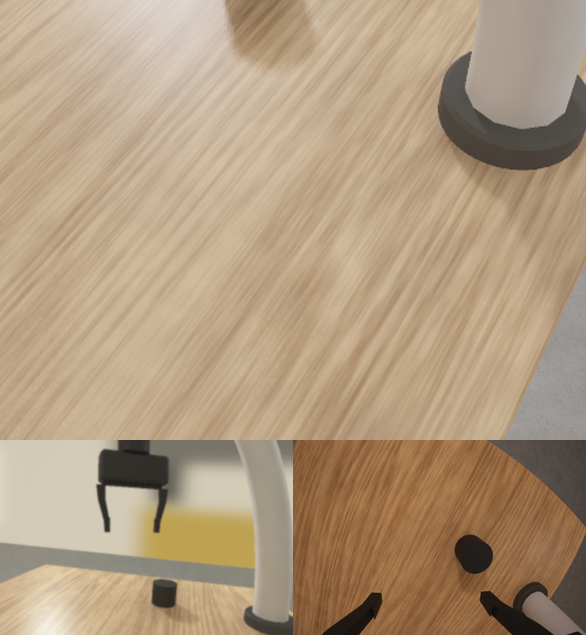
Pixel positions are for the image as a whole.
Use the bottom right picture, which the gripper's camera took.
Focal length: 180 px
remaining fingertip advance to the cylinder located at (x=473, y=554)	11 cm
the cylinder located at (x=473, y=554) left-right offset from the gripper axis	7 cm to the right
